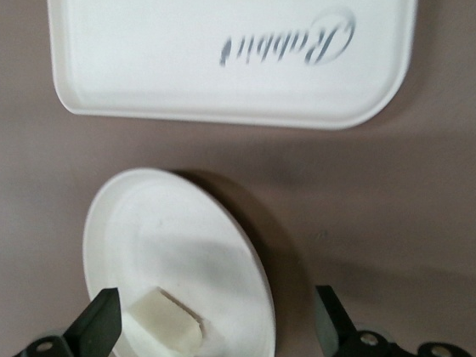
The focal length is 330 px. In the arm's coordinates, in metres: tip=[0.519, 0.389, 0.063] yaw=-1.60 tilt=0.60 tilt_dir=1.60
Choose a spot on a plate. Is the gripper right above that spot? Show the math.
Plate: at (156, 231)
Going straight down, the gripper lands at: (280, 248)
Offset right in the image: about -0.111 m
Offset up in the image: about -0.005 m (measured in the arm's xy plane; from this camera angle, the point appears above the landing spot)
Image right, in the arm's axes = (cos(yaw), sin(yaw)) = (cos(-1.60), sin(-1.60)) = (-0.029, -1.000)
Image up, in the arm's axes = (-sin(yaw), cos(yaw)) = (1.000, -0.029)
Move = offset right * image right + offset up * image up = -0.111 * (-0.029, -1.000) + (-0.005) * (1.000, -0.029) = (-0.002, 0.111) m
New position = tip + move = (0.519, 0.389) + (-0.002, 0.111) = (0.517, 0.500) m
Length of the move = sqrt((-0.002)^2 + 0.111^2) = 0.111 m
Lined up (within 0.02 m)? 0.111 >= 0.02, so no
